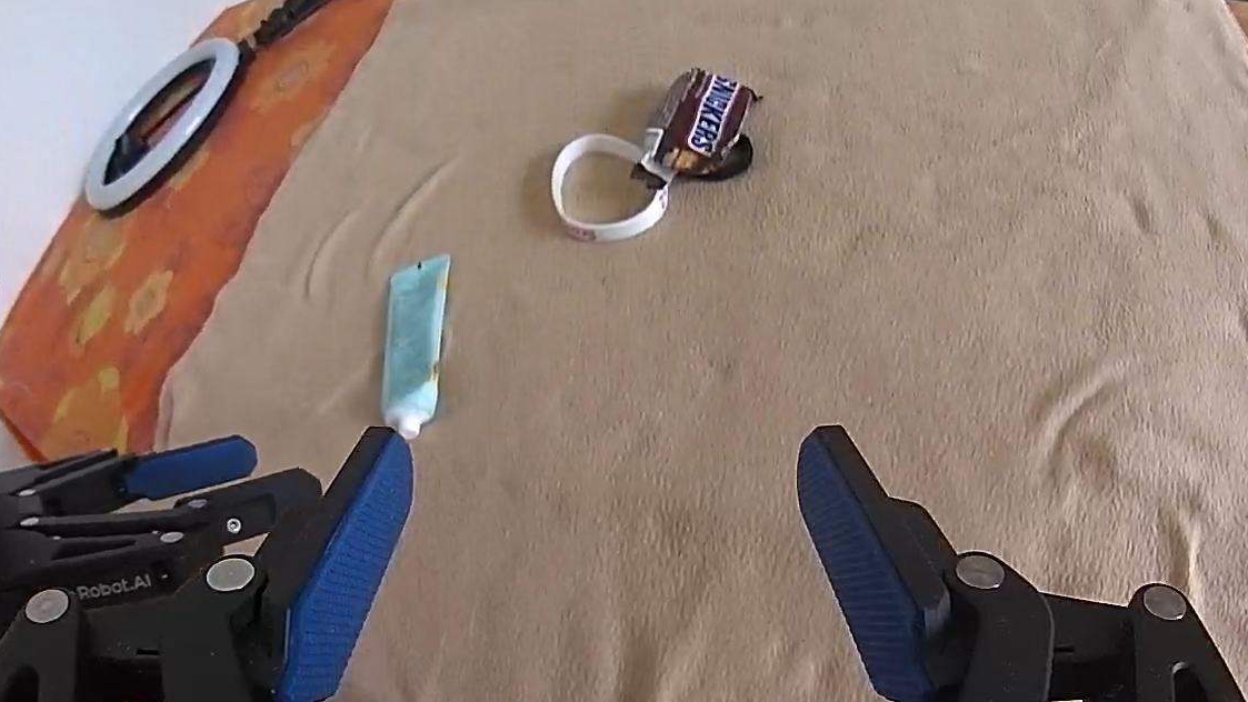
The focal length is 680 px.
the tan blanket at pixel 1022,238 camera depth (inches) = 10.4
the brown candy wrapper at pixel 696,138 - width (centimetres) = 5.4
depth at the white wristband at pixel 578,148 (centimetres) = 37.3
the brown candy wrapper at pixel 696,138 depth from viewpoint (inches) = 13.3
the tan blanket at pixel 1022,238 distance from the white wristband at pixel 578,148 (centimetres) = 23.4
